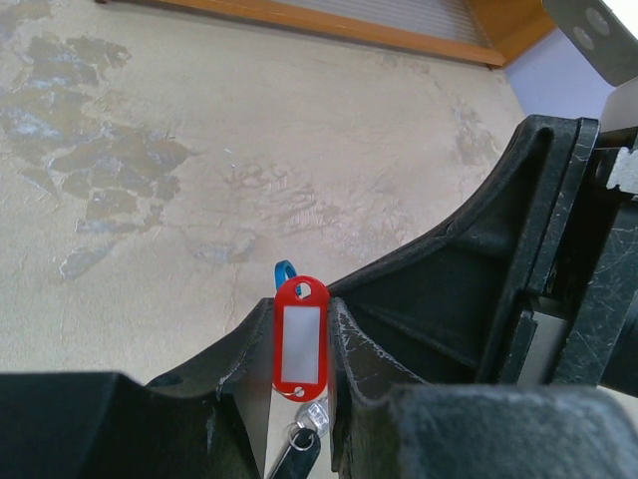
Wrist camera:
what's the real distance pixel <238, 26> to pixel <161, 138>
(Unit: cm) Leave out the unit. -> 13.9
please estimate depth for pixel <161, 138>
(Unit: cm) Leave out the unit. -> 27.1
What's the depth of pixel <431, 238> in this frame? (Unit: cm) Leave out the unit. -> 13.1
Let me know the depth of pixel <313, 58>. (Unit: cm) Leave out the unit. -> 37.1
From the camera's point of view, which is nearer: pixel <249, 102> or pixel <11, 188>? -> pixel <11, 188>
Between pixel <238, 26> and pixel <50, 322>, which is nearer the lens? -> pixel <50, 322>
